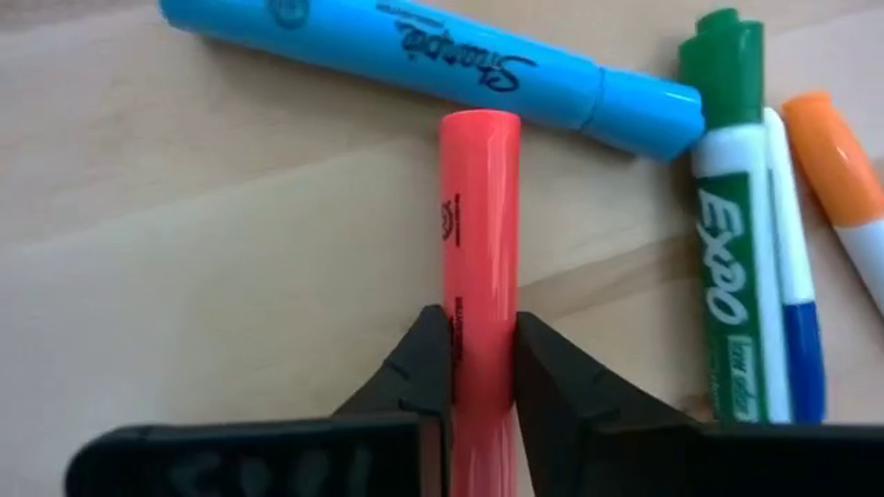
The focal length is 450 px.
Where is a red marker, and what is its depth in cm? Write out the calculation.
Position in the image: (479, 131)
Endpoints: (445, 303), (515, 303)
Size in pixels = 515 − 445 = 70 px
Real size ≈ 1.5 cm
Depth = focal length × real size ÷ size in pixels = 450 × 1.5 ÷ 70 = 9.6 cm
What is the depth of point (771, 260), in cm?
10.5
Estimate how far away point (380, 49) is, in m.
0.090
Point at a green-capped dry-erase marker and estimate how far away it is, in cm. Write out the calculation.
Position in the image: (723, 54)
Endpoints: (698, 219), (772, 214)
Size in pixels = √((772 − 698)² + (219 − 214)²) = 74 px
Real size ≈ 1.7 cm
Depth = focal length × real size ÷ size in pixels = 450 × 1.7 ÷ 74 = 10.3 cm
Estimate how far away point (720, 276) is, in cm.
10.5
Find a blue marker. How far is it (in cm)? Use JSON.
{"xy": [397, 42], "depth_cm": 8.9}
